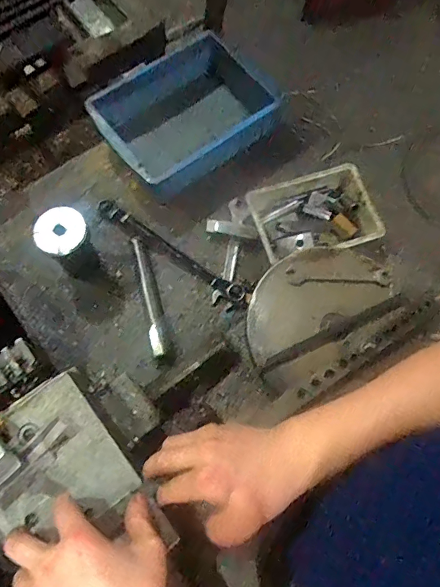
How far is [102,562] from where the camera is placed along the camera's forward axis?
0.28 metres

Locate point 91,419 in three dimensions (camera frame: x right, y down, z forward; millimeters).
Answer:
(-115, 113, 391)

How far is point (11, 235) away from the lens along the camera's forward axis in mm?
639

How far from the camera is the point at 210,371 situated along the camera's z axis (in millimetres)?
499

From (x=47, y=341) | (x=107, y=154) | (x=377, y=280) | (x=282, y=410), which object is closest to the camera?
(x=282, y=410)

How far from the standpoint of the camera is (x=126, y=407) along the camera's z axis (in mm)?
444

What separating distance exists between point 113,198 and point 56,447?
403mm

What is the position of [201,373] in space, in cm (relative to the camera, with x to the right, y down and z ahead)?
(-2.1, 9.1, 49.9)

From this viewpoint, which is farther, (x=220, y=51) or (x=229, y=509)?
(x=220, y=51)

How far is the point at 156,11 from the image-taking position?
0.73m

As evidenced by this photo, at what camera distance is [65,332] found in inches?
24.21

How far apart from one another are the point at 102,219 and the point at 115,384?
0.984 feet

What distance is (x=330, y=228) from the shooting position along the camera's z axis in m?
0.65

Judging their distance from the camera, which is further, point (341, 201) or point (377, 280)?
point (341, 201)

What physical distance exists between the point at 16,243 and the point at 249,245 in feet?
1.12

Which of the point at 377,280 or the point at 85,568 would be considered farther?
the point at 377,280

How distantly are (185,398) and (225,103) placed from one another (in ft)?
1.59

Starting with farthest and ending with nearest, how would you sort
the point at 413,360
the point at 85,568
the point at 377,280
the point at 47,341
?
1. the point at 47,341
2. the point at 377,280
3. the point at 413,360
4. the point at 85,568

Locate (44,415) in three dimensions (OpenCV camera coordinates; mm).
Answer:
(-156, 109, 390)

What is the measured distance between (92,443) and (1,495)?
0.274ft

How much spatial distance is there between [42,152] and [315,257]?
0.57 m

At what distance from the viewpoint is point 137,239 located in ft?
2.12

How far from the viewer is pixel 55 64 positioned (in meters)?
0.73
